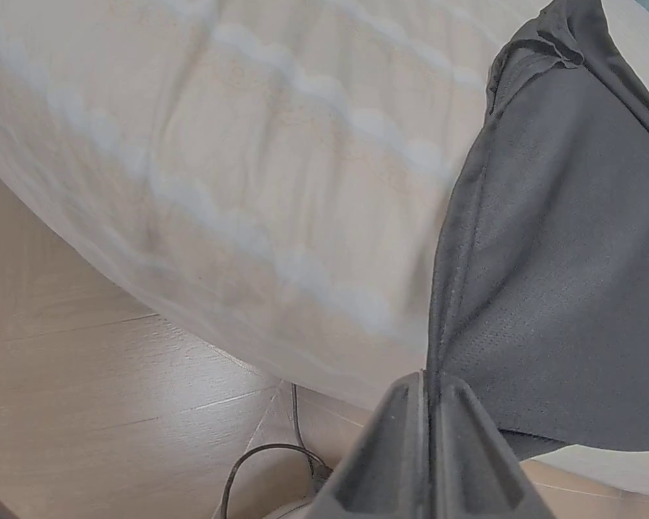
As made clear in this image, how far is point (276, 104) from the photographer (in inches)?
5.47

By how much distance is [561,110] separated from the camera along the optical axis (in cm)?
17.6

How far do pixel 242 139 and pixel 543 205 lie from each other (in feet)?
0.49

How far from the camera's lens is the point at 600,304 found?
13.7cm

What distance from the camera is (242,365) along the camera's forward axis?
484 mm

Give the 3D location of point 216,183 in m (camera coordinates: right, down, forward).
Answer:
(-0.043, -0.028, 0.133)

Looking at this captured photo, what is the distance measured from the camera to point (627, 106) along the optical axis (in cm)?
22.4

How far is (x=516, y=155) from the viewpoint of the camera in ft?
0.50

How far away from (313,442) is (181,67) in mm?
476

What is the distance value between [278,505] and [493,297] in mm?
479

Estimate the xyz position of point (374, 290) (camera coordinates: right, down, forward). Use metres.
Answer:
(0.020, 0.013, 0.136)

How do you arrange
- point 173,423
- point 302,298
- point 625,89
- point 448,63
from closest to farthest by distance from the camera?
point 302,298
point 448,63
point 625,89
point 173,423

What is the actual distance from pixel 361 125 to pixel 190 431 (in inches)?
18.23

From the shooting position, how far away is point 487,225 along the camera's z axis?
137mm

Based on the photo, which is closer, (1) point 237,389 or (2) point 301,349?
(2) point 301,349

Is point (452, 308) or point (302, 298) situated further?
point (302, 298)

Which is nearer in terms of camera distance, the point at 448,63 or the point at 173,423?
the point at 448,63

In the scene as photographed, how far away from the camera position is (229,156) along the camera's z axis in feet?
0.44

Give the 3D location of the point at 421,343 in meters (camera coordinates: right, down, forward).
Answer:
(0.040, 0.037, 0.142)

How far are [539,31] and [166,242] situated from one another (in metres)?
0.32

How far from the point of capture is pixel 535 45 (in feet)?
0.64

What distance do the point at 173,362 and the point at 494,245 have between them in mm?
463

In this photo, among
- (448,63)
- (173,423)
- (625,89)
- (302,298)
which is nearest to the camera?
(302,298)
